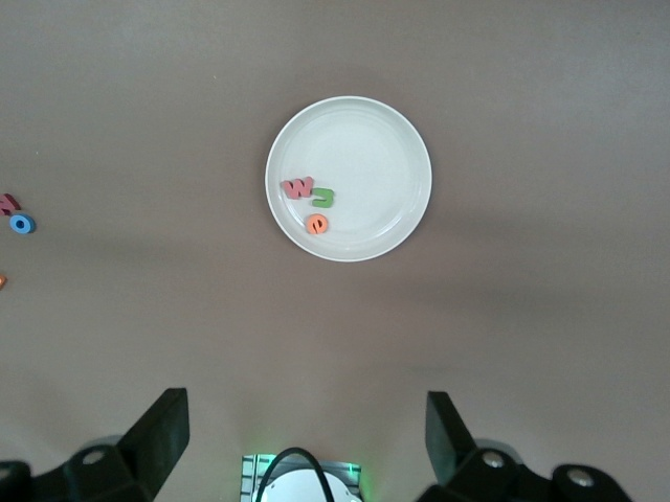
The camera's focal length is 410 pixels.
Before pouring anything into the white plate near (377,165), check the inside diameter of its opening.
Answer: 18.8 cm
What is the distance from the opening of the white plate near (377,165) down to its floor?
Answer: 2.1 cm
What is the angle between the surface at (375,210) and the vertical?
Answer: 88°
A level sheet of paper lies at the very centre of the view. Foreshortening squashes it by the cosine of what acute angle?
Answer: 20°
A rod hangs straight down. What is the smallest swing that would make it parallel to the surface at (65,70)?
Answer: 90°
